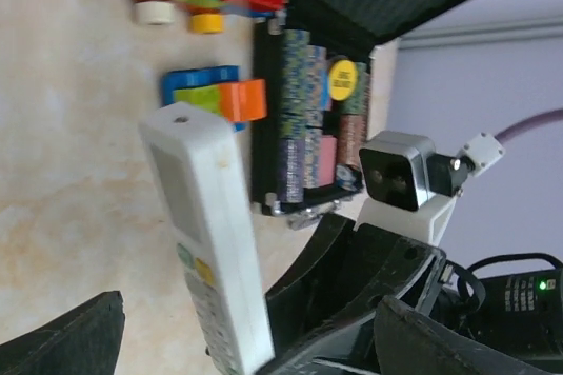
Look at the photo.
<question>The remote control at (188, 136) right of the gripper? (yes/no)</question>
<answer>no</answer>
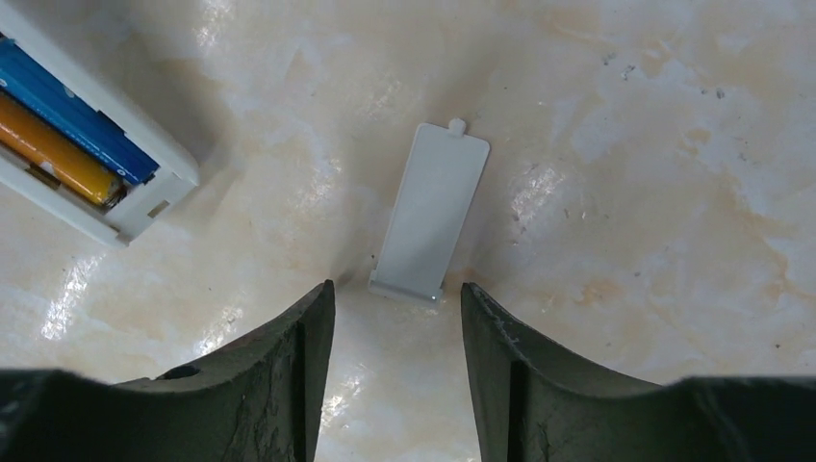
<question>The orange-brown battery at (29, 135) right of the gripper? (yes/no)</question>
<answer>no</answer>
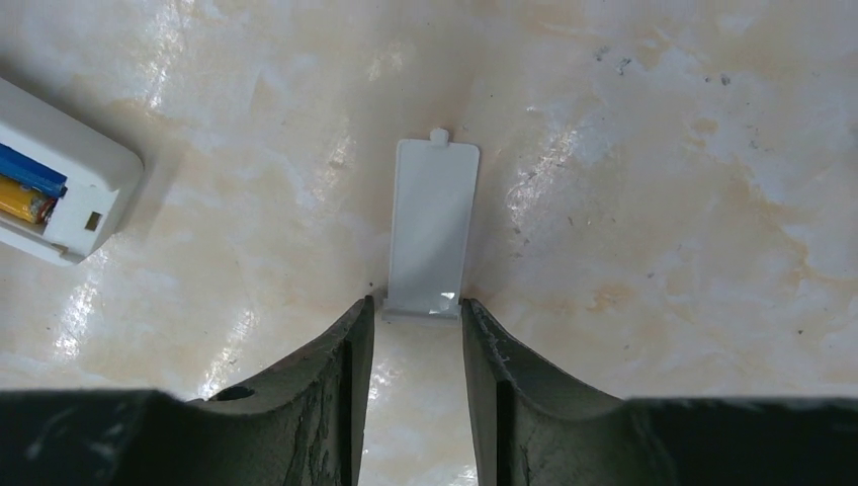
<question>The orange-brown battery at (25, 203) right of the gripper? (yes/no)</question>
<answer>no</answer>
